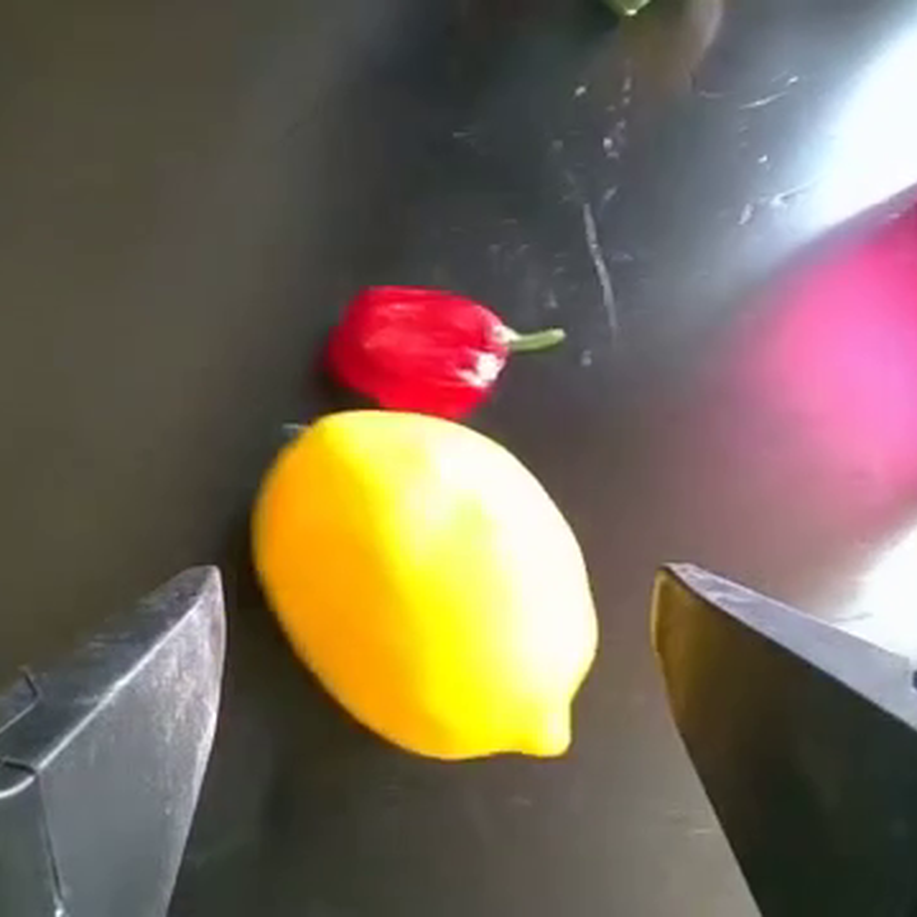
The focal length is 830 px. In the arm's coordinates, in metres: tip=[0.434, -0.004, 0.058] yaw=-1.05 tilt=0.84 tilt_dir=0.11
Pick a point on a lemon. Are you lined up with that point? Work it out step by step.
Lemon: at (426, 587)
Going straight down, the gripper lands at: (357, 642)
Offset right in the picture ≈ 0.008 m
Offset up in the picture ≈ 0.007 m
Picture right, in the arm's axes = (cos(yaw), sin(yaw)) = (cos(-1.05), sin(-1.05)) = (0.498, -0.867)
Picture up, in the arm's axes = (-sin(yaw), cos(yaw)) = (0.867, 0.498)
Move = offset right × picture right + offset up × picture up = 0.008 × (0.498, -0.867) + 0.007 × (0.867, 0.498) = (0.010, -0.003) m
Goal = tip + move = (0.434, -0.004) + (0.010, -0.003) = (0.444, -0.007) m
Length of the move = √(0.010² + (-0.003)²) = 0.010 m
Lined up (within 0.02 m)? 0.010 < 0.02, so yes
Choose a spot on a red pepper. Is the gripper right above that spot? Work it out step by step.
Red pepper: at (419, 345)
Going straight down, the gripper lands at: (357, 642)
Offset right in the picture ≈ 0.017 m
Offset up in the picture ≈ 0.065 m
Picture right, in the arm's axes = (cos(yaw), sin(yaw)) = (cos(-1.05), sin(-1.05)) = (0.498, -0.867)
Picture up, in the arm's axes = (-sin(yaw), cos(yaw)) = (0.867, 0.498)
Move = offset right × picture right + offset up × picture up = 0.017 × (0.498, -0.867) + 0.065 × (0.867, 0.498) = (0.065, 0.018) m
Goal = tip + move = (0.434, -0.004) + (0.065, 0.018) = (0.499, 0.014) m
Length of the move = √(0.065² + 0.018²) = 0.067 m
Lined up (within 0.02 m)? 0.067 ≥ 0.02, so no
